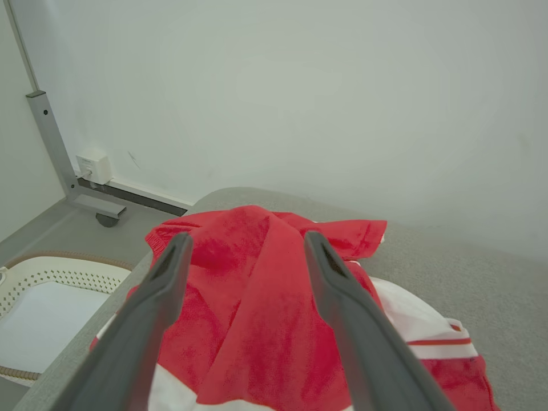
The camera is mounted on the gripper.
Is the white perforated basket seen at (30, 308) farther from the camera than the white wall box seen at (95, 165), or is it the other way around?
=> white wall box
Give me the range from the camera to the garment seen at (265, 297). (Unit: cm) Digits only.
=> 16.6
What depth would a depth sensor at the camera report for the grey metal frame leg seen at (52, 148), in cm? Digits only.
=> 68.3
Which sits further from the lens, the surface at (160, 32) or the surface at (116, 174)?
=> surface at (116, 174)
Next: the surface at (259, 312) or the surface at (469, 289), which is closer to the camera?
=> surface at (259, 312)
